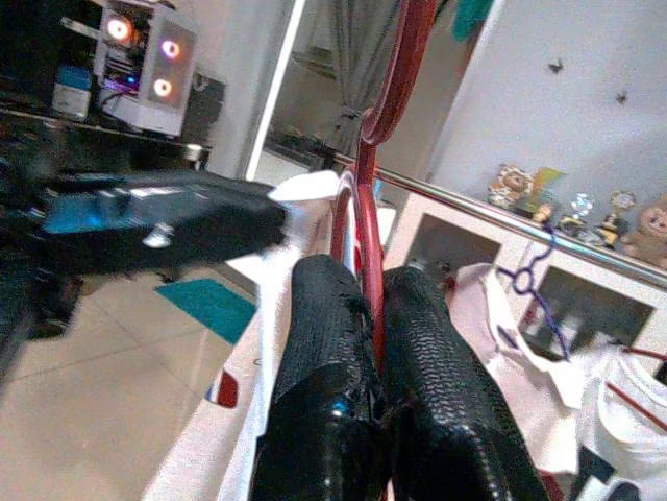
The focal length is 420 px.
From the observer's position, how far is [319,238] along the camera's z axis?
0.184 m

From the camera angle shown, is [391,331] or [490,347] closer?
[391,331]

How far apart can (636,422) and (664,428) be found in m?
0.030

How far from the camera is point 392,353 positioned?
0.067m

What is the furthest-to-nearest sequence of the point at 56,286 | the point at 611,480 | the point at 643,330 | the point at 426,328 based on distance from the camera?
the point at 643,330 > the point at 611,480 > the point at 56,286 > the point at 426,328

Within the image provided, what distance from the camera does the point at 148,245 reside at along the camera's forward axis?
0.149 meters

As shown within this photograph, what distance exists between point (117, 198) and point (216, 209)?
0.034m

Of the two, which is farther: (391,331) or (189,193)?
(189,193)

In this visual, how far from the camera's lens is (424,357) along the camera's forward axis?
0.207ft

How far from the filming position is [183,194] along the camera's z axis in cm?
15.3

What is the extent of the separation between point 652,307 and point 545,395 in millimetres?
600

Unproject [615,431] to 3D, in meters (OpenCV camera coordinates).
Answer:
(0.382, 0.253, 0.567)

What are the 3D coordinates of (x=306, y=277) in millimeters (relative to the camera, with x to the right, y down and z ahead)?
(-5, 6, 84)

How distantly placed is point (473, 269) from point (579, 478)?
33.5 centimetres

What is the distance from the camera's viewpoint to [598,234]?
1029 mm

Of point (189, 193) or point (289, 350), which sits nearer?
point (289, 350)

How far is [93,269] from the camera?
0.483 ft

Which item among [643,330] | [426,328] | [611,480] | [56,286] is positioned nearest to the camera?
[426,328]

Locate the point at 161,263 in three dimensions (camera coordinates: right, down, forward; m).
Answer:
(-0.064, 0.007, 0.154)

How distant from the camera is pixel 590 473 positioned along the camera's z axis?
58.6 cm

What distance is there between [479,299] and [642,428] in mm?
264

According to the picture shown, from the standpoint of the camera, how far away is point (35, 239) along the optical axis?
0.138m
